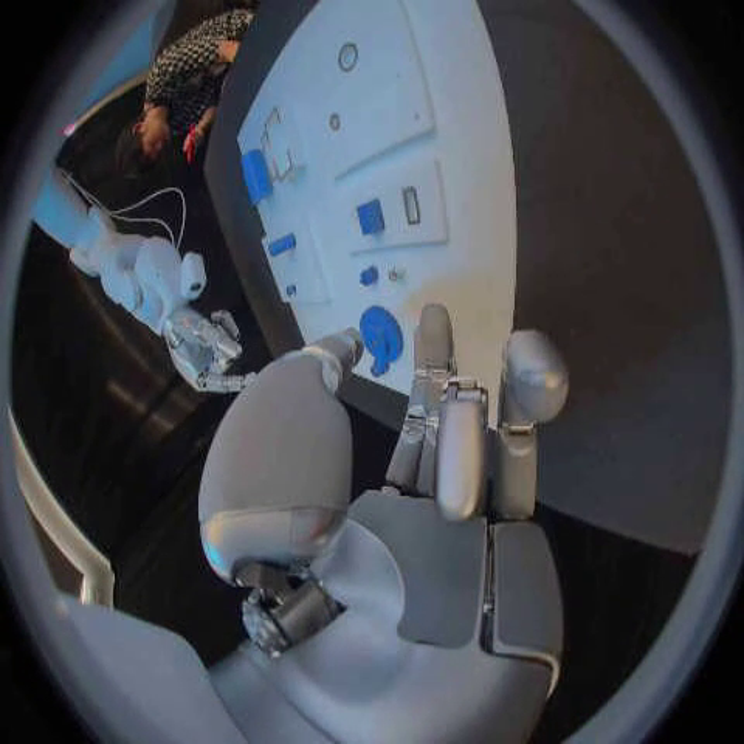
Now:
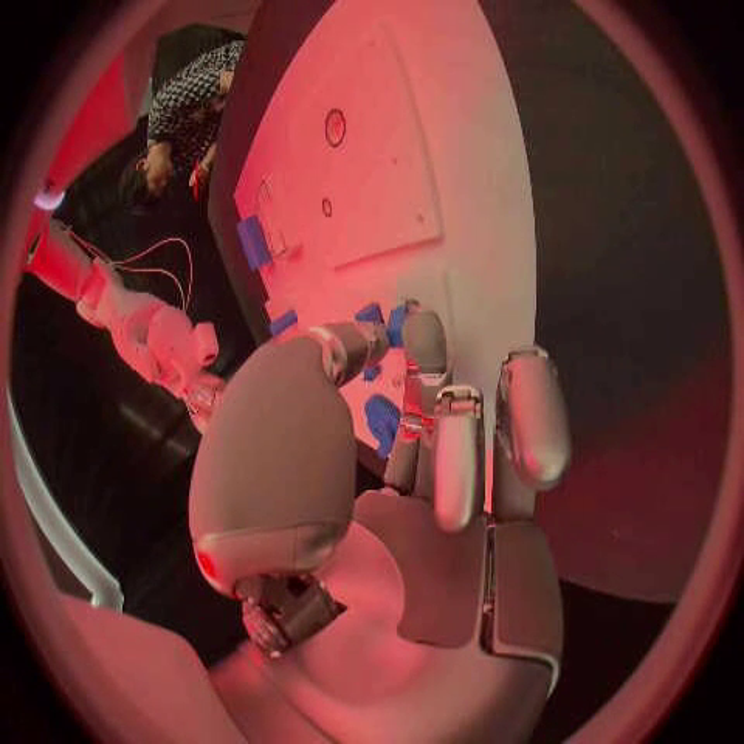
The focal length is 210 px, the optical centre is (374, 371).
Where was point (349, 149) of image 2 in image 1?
[359, 72]
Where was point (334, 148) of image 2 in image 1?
[346, 72]
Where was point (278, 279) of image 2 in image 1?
[278, 203]
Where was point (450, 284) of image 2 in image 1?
[442, 171]
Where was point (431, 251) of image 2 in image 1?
[426, 146]
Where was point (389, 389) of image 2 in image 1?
[384, 295]
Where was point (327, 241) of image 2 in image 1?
[333, 152]
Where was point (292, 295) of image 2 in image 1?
[292, 216]
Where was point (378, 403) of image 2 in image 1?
[375, 313]
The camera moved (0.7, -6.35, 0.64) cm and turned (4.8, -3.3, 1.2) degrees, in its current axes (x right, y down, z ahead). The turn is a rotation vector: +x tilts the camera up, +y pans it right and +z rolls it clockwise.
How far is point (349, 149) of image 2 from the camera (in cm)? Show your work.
Same point in image 1: (359, 72)
Lens distortion: too large to triangulate
Depth by eye ≈ 11.1 cm
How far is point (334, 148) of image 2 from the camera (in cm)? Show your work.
Same point in image 1: (346, 72)
Lens distortion: too large to triangulate
Depth by eye ≈ 11.7 cm
